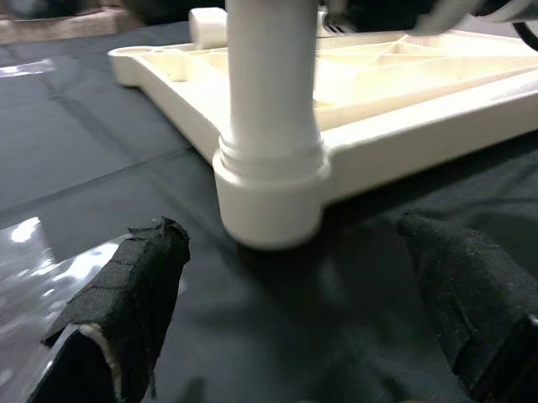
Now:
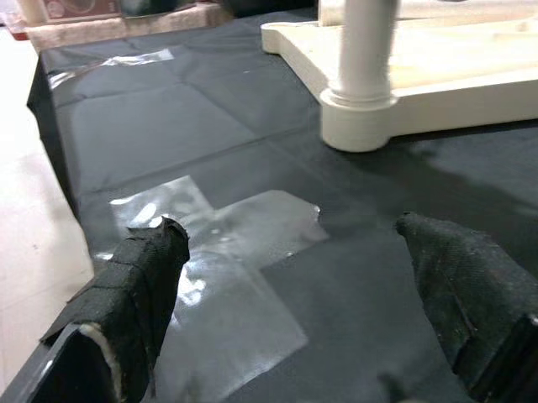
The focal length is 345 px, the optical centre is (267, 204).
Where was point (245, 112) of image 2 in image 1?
[117, 137]
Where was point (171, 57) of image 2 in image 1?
[51, 69]
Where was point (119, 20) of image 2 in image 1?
[7, 23]
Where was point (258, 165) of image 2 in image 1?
[112, 206]
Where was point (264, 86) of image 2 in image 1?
[147, 104]
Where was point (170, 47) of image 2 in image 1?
[52, 57]
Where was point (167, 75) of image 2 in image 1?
[38, 91]
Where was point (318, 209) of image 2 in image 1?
hidden
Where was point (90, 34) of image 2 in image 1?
out of view
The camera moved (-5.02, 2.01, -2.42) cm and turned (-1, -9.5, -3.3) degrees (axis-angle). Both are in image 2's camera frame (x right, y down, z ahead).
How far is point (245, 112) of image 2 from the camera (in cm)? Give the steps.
In image 1: (117, 137)
Lens distortion: small
With the camera's turn undone = (117, 137) rotated by (1, 9.5, 3.3) degrees = (185, 128)
Parallax in x = 185 − 245 = -60 px
Pixels from centre = 185 − 267 = -82 px
Depth = (focal length × move right − pixels from centre × move ahead) / parallax = (345 × (-5.02) − (-82) × (-2.42)) / (-60) = (-1731.9 − 198.44) / (-60) = -1930.34 / (-60) = 32.2 cm
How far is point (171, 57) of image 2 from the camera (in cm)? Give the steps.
In image 1: (51, 69)
Lens distortion: small
With the camera's turn undone = (51, 69) rotated by (1, 9.5, 3.3) degrees = (130, 64)
Parallax in x = 130 − 171 = -41 px
Pixels from centre = 130 − 267 = -137 px
Depth = (focal length × move right − pixels from centre × move ahead) / parallax = (345 × (-5.02) − (-137) × (-2.42)) / (-41) = (-1731.9 − 331.54) / (-41) = -2063.44 / (-41) = 50.3 cm
